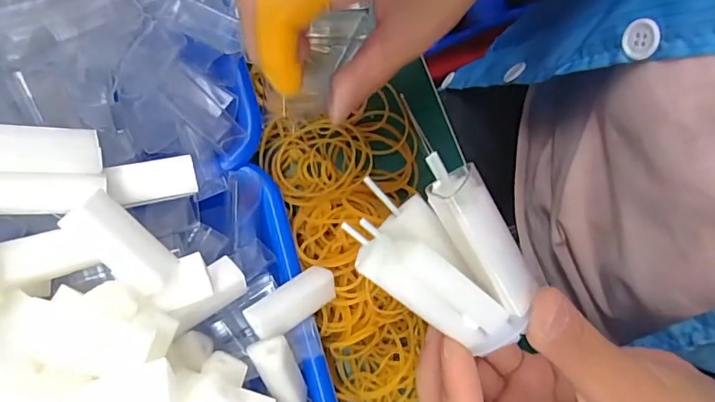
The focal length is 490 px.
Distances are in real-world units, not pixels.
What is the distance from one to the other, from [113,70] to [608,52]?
26.8 cm

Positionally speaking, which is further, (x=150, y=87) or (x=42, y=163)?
(x=150, y=87)

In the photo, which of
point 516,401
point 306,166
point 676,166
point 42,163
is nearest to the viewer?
point 42,163

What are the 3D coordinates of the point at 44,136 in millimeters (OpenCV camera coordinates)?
(-129, -26, 200)

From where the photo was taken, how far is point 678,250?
0.26m

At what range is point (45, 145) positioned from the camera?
0.652 feet

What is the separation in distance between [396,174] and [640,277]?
0.510 ft

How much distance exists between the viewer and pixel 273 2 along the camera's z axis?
18.9 cm

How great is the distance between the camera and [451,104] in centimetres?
46.4

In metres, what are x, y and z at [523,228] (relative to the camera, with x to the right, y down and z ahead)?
(0.147, 0.024, 0.429)

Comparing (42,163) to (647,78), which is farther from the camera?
(647,78)

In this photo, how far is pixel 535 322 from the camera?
0.555 ft

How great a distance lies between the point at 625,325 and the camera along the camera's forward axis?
0.32m

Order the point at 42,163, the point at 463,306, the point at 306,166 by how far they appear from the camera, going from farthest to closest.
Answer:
the point at 306,166 → the point at 42,163 → the point at 463,306

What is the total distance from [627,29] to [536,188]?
167 millimetres

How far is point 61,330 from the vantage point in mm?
179

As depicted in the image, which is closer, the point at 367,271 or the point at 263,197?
the point at 367,271

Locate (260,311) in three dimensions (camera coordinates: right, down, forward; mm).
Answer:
(-46, 53, 233)

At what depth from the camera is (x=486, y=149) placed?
47.2 centimetres

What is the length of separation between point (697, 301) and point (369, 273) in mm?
186

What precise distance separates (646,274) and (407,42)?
0.19 m

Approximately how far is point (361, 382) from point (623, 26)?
9.35 inches

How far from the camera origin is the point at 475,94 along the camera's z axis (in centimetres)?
45.7
